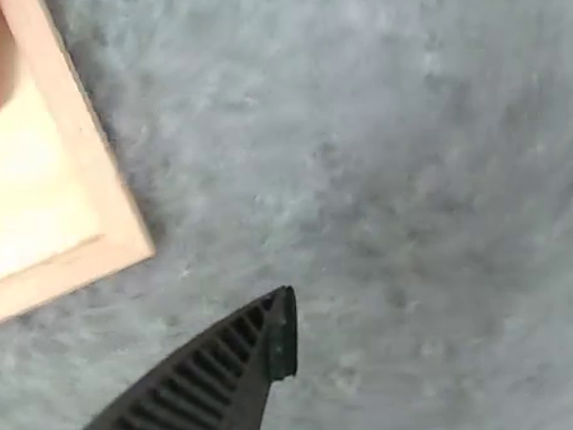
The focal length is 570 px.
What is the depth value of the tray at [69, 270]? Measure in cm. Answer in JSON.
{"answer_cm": 17.4}
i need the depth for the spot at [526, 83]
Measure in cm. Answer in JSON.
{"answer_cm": 18.4}
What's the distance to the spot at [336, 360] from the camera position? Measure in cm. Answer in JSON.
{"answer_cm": 18.1}
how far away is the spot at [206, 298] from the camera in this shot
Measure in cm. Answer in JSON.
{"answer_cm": 17.9}
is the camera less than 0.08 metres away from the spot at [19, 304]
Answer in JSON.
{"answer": false}
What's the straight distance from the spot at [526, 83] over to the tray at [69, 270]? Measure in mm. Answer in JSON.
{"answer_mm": 155}
